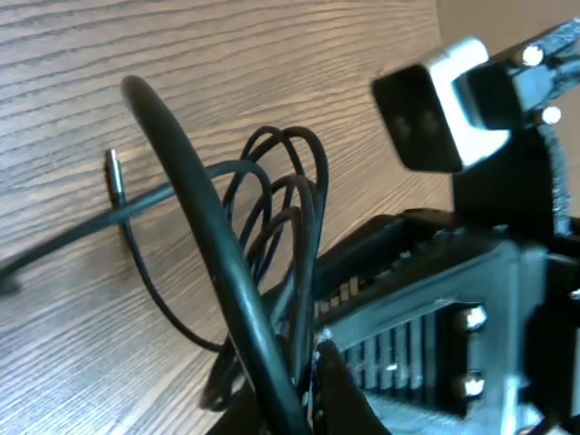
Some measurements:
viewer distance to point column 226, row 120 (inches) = 13.2
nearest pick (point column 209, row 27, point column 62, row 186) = point column 62, row 186
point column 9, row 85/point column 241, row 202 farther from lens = point column 241, row 202
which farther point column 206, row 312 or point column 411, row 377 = point column 206, row 312
